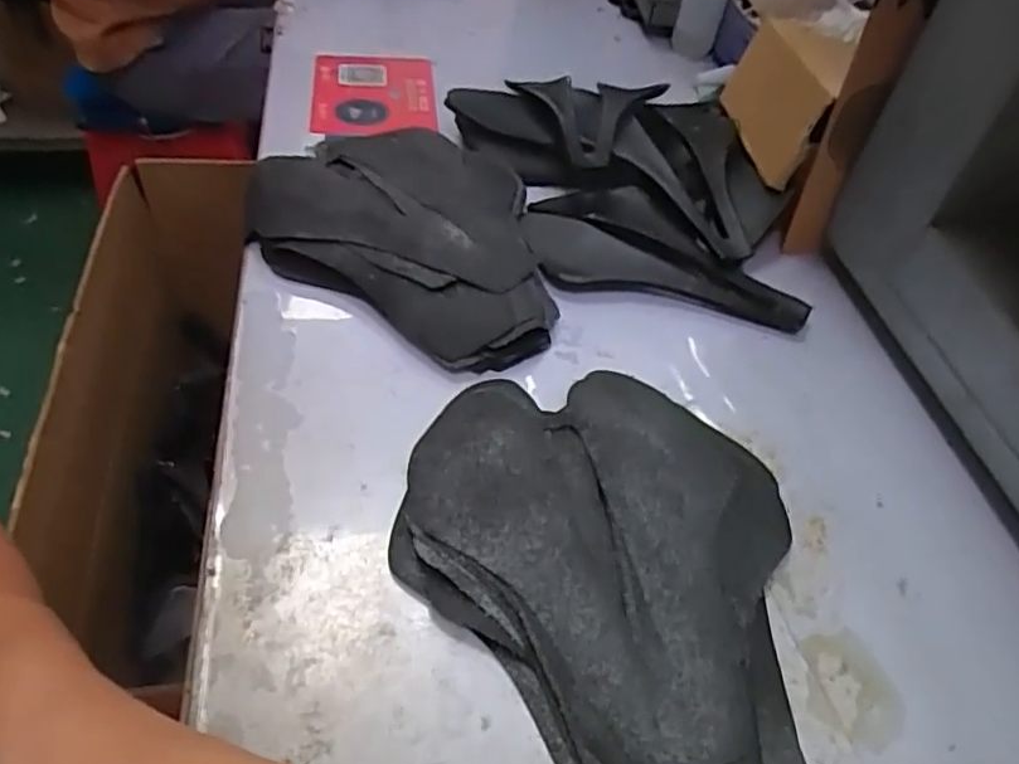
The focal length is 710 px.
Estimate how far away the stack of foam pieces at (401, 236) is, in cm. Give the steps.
Opposite edges: (259, 160), (555, 326)
Actual size ≈ 26.0 cm
Apparent size = sqrt((555 - 259)^2 + (326 - 160)^2) = 339 px
Distance = focal length * actual size / apparent size = 710 * 26.0 / 339 = 54.5 cm
